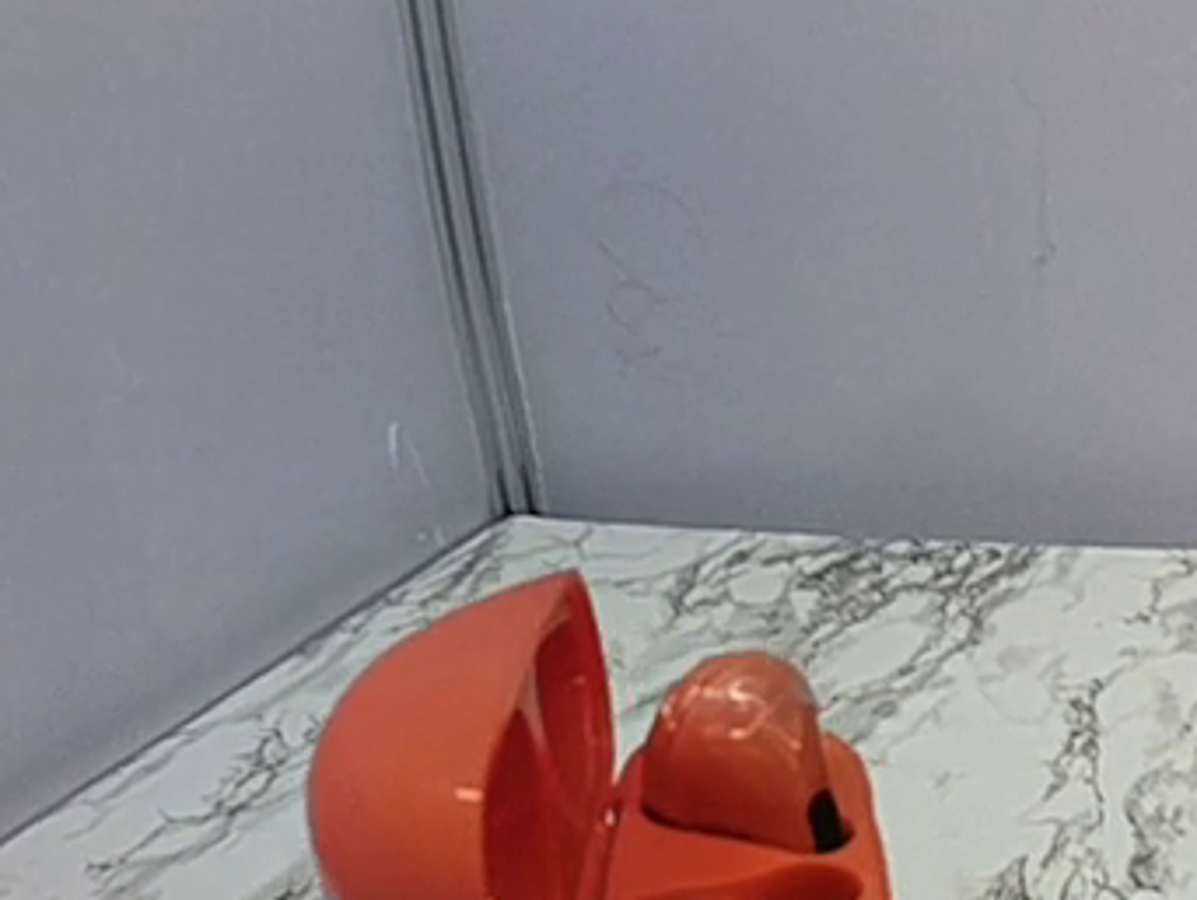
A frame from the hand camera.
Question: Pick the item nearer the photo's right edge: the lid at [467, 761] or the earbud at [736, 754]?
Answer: the earbud

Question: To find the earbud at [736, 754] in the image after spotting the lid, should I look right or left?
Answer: right

